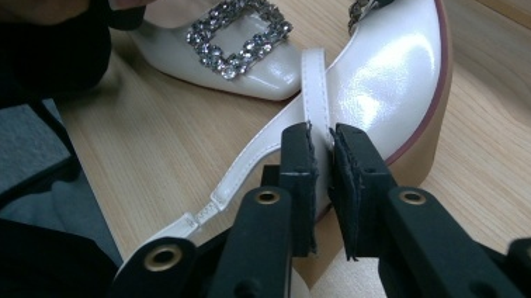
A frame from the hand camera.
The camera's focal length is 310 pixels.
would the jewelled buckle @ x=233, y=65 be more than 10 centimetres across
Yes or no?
no

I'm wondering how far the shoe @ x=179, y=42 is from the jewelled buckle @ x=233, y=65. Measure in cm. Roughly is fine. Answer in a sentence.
A straight line from the jewelled buckle @ x=233, y=65 to the shoe @ x=179, y=42 would be 4 centimetres long.

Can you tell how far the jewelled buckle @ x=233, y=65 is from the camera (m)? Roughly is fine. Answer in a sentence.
The range from the camera to the jewelled buckle @ x=233, y=65 is 0.17 metres.

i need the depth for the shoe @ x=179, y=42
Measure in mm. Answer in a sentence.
Seen from the camera, the shoe @ x=179, y=42 lies at a depth of 179 millimetres.

